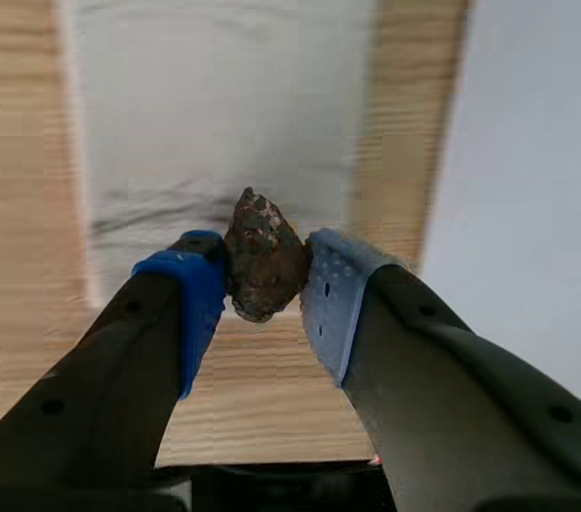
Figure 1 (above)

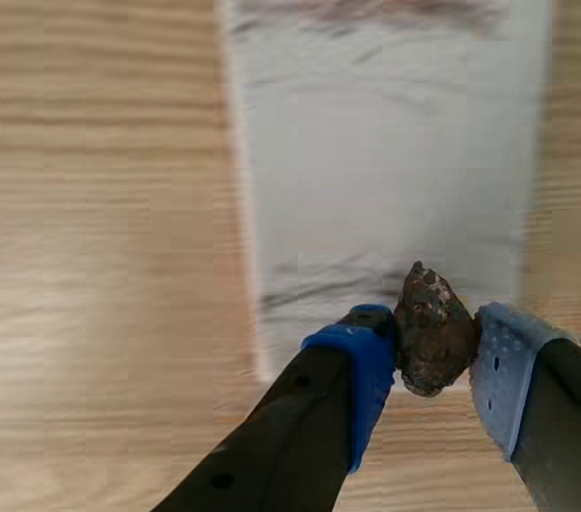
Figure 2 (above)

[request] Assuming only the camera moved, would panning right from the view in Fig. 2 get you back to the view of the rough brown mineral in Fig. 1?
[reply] yes
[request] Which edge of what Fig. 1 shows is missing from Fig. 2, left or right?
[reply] right
